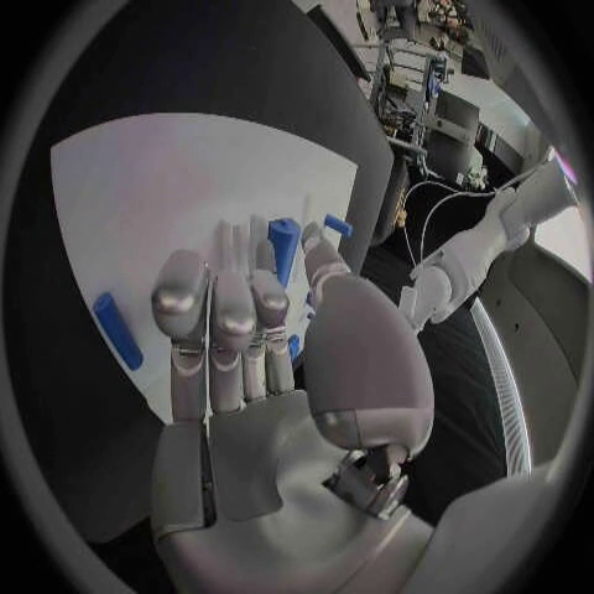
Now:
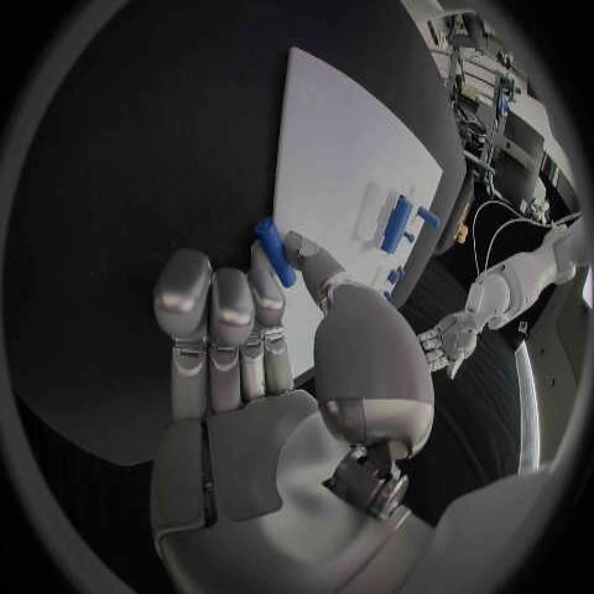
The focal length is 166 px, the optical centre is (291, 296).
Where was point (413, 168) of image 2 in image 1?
[303, 175]
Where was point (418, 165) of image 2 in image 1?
[312, 168]
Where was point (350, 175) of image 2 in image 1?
[179, 232]
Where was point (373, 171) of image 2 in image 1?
[220, 208]
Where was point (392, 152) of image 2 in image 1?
[253, 169]
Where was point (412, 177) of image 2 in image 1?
[304, 186]
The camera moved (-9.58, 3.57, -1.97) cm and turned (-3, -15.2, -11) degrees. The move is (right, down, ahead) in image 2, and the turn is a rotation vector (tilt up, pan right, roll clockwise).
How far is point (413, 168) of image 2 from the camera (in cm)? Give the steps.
In image 1: (303, 175)
Lens distortion: too large to triangulate
Estimated depth ≈ 17.2 cm
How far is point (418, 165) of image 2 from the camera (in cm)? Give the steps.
In image 1: (312, 168)
Lens distortion: too large to triangulate
Estimated depth ≈ 17.4 cm
